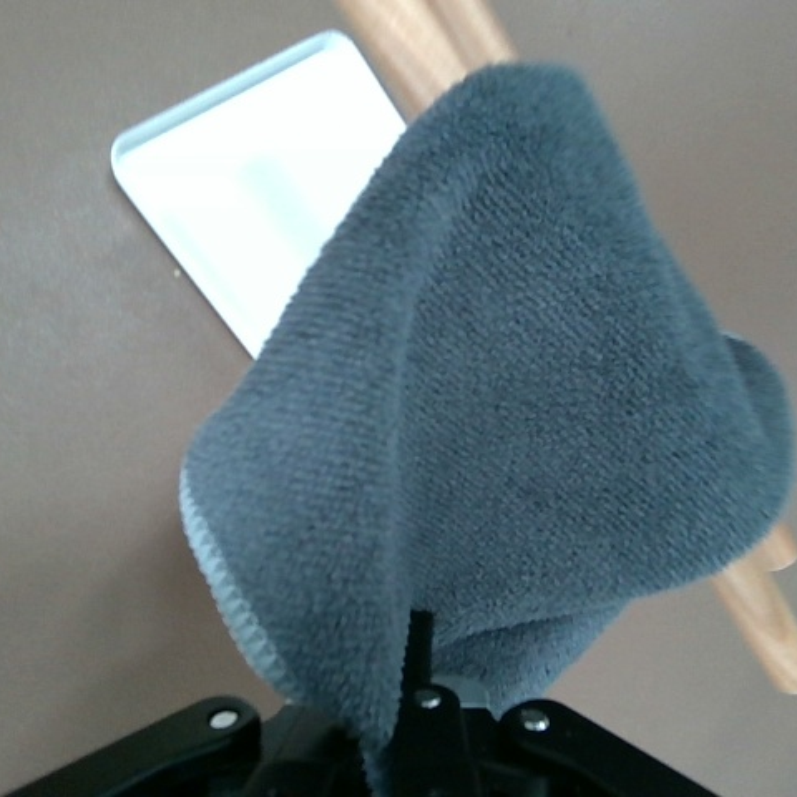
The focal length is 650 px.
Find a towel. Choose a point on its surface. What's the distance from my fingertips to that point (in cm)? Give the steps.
Where the fingertips would meet: pixel (398, 648), depth ~ 16.4 cm
Towel: pixel (497, 427), depth ~ 13.3 cm
Forward = object depth - fingertip depth = 13.3 - 16.4 = -3.1 cm
Right of the fingertips ~ 2.2 cm
Down from the fingertips ~ -5.8 cm
Distance = sqrt(forward**2 + right**2 + down**2) = sqrt((-3.1)**2 + 2.2**2 + (-5.8)**2) = 6.9 cm
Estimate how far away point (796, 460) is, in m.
0.365
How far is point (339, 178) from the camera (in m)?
0.245
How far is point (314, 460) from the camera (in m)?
0.106
